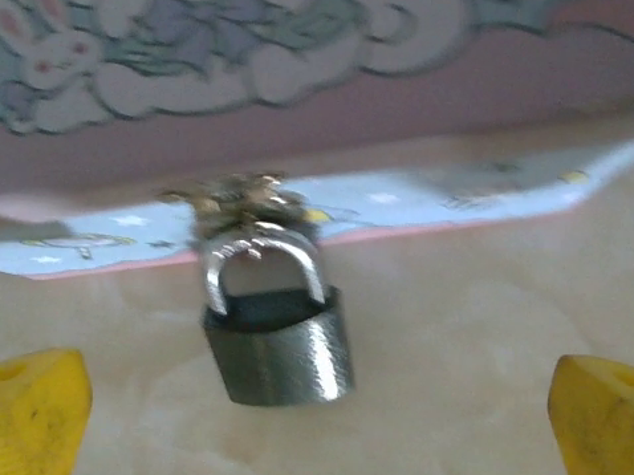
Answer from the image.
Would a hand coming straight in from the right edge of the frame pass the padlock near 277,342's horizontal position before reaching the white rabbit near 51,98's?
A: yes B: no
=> A: yes
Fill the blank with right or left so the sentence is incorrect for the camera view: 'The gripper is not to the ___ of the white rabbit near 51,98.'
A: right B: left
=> A: right
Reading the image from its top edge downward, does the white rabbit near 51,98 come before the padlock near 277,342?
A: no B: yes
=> B: yes
